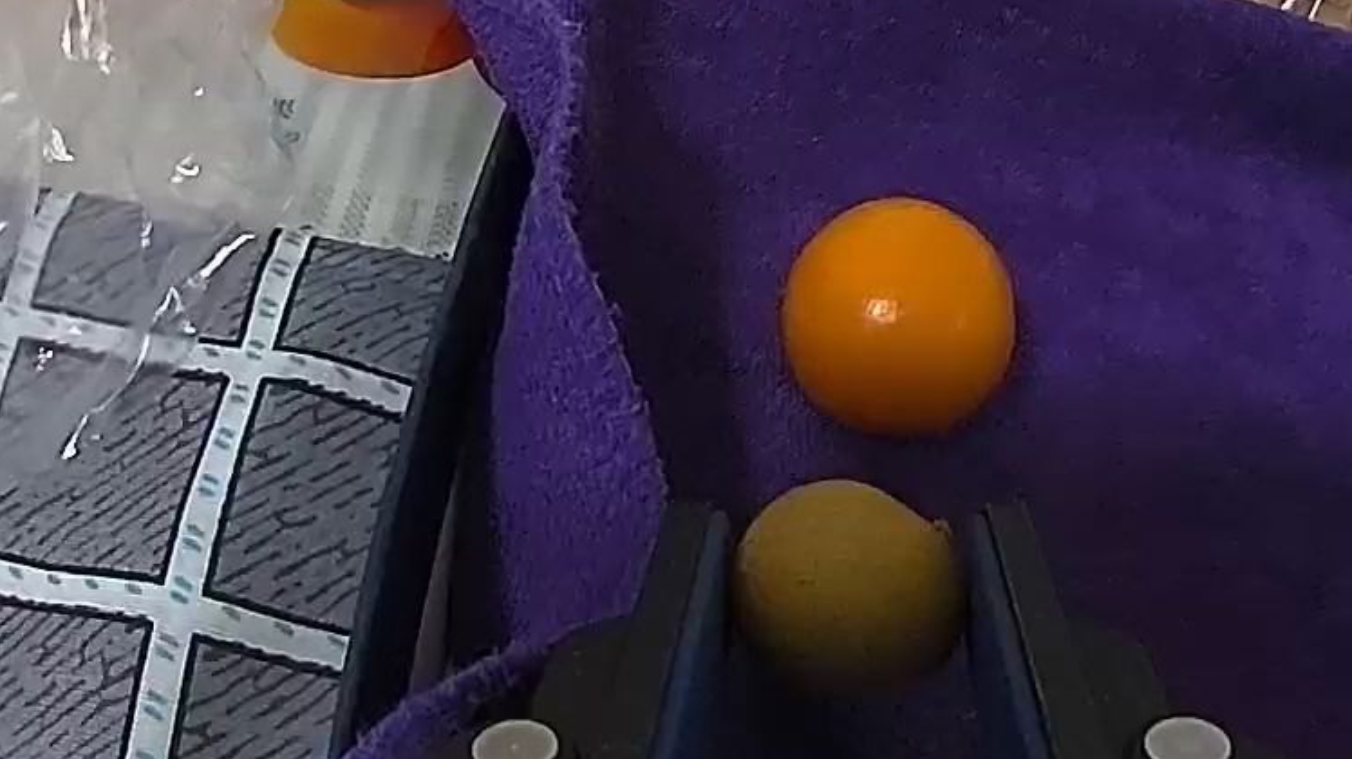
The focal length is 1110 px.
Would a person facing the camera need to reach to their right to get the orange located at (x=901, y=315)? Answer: No.
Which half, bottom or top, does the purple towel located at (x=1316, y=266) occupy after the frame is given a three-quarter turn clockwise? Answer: Top.
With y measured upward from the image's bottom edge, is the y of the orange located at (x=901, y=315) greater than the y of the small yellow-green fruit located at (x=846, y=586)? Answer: Yes.
